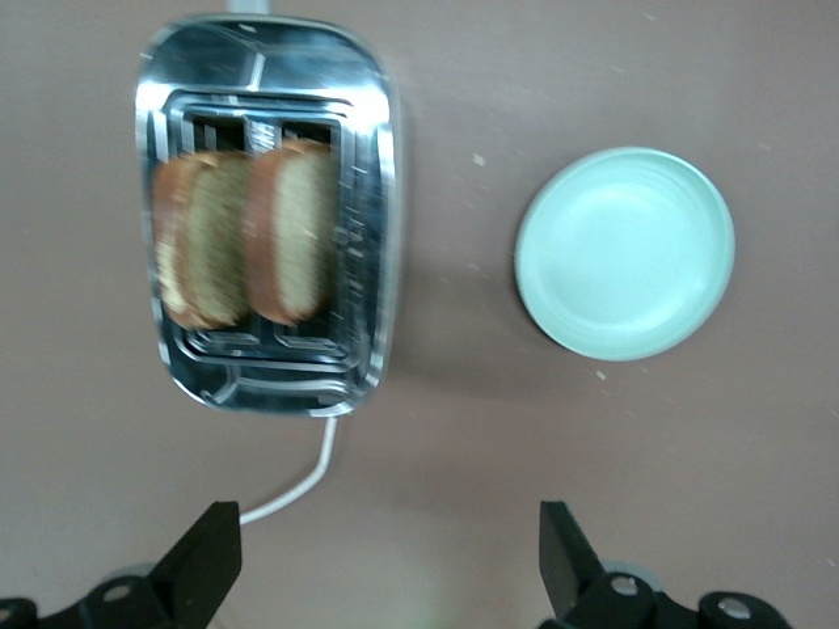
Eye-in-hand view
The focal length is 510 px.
How far off are the gripper fingertips from the blue plate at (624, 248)? Roughly is fine. Tell me briefly. -> The blue plate is 16 in away.
